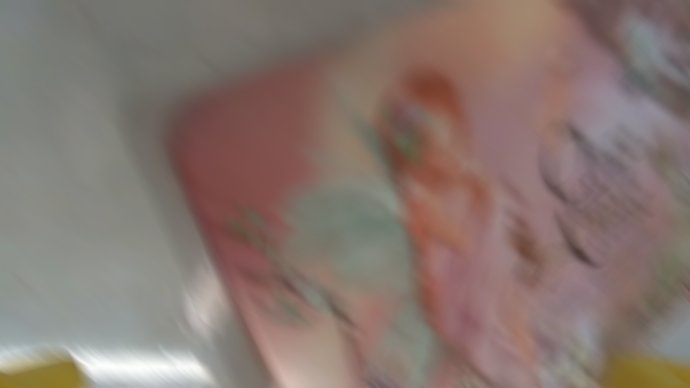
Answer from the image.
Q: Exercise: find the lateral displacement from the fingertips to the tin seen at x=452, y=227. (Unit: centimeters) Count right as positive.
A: +4
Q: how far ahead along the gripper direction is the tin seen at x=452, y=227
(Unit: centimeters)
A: 8
